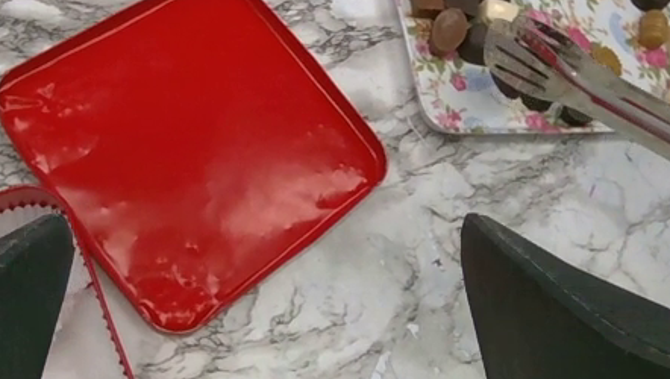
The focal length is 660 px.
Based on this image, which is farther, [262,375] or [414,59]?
[414,59]

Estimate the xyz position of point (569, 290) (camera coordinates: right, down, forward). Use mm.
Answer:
(35, 15, 101)

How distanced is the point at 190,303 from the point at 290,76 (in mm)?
162

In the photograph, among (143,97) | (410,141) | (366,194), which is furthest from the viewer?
(410,141)

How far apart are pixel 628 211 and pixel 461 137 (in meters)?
0.140

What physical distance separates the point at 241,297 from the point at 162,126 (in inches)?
4.45

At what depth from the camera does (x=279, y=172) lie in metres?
0.408

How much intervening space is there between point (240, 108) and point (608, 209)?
27.8 cm

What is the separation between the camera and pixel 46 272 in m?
0.131

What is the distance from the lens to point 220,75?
16.40 inches

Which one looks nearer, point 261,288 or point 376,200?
point 261,288

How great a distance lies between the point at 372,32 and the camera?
1.555 ft

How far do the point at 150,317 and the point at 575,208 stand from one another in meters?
0.304

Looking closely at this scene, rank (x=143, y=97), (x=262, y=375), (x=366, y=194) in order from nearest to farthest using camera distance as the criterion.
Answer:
(x=262, y=375)
(x=143, y=97)
(x=366, y=194)

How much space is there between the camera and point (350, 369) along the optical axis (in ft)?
1.272

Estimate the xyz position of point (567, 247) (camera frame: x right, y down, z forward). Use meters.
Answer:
(0.160, 0.040, 0.468)

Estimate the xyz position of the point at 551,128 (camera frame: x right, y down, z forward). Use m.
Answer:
(0.159, -0.046, 0.493)

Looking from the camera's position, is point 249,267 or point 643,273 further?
point 643,273

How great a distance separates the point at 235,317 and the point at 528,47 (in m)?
0.248

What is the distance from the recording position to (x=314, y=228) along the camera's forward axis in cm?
40.5

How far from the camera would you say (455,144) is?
46.5 cm

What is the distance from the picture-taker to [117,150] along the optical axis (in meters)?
0.379

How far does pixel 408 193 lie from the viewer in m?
0.439
